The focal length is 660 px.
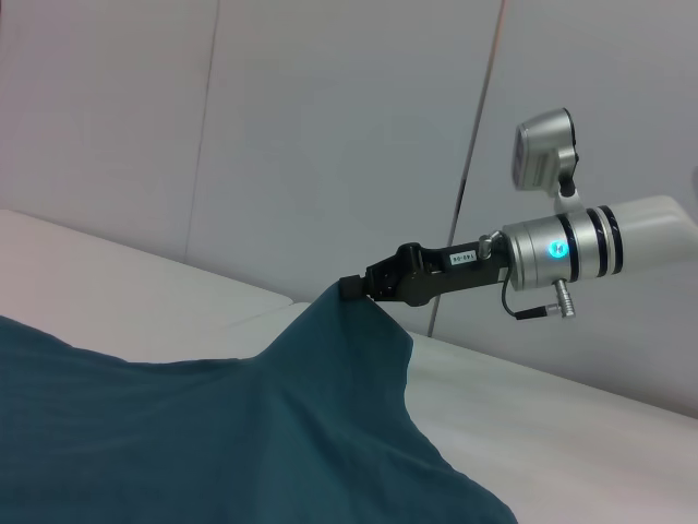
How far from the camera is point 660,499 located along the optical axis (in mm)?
530

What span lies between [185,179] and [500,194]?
460 mm

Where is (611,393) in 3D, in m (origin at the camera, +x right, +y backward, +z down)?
(0.311, -0.775, 0.147)

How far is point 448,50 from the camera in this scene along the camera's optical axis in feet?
2.657

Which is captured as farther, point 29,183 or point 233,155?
point 29,183

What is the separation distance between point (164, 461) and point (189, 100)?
652mm

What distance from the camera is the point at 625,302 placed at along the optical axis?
77.6 cm

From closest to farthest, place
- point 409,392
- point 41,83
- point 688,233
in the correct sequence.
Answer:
point 688,233 < point 409,392 < point 41,83

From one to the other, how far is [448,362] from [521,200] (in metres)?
0.215

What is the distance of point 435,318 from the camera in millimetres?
867

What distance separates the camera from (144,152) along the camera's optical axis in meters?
1.008

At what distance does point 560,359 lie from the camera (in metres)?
0.811

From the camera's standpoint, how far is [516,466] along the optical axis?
54.1cm

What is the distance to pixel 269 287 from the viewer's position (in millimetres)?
956

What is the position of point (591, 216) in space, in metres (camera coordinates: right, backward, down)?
(0.198, -0.531, -0.039)

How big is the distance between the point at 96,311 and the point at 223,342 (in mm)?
144

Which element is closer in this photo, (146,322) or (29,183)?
(146,322)

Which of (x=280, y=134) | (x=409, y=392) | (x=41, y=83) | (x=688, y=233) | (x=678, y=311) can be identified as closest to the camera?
(x=688, y=233)

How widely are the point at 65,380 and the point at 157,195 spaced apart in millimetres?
517

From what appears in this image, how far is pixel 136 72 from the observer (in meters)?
0.990

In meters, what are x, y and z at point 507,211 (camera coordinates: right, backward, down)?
(0.202, -0.812, -0.067)

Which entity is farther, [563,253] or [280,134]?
[280,134]

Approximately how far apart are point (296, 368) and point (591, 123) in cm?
45.3
